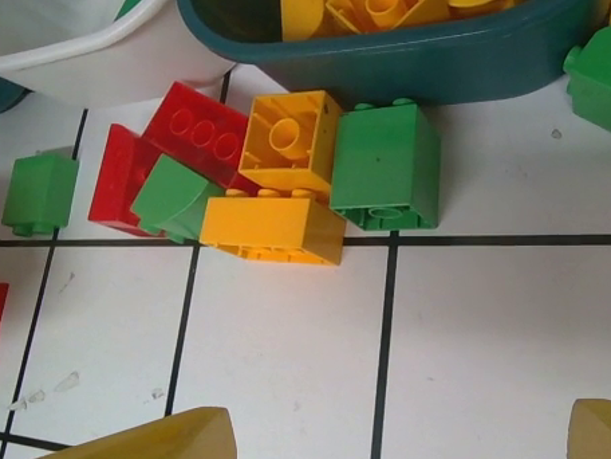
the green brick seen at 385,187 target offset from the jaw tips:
left by 0.003 meters, up by 0.005 meters, forward by 0.106 meters
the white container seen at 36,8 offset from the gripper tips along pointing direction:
0.262 meters
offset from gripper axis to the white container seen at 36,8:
left by 0.206 meters, up by 0.055 meters
